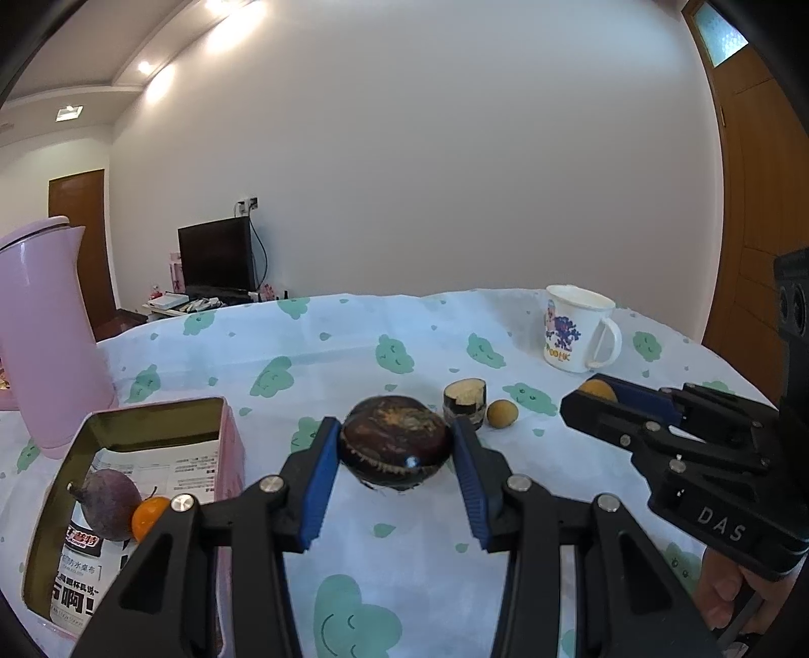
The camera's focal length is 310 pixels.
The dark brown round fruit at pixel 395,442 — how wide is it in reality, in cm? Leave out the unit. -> 4.1
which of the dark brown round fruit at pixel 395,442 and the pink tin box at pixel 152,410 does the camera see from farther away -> pink tin box
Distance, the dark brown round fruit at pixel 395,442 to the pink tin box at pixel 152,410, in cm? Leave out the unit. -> 22.4
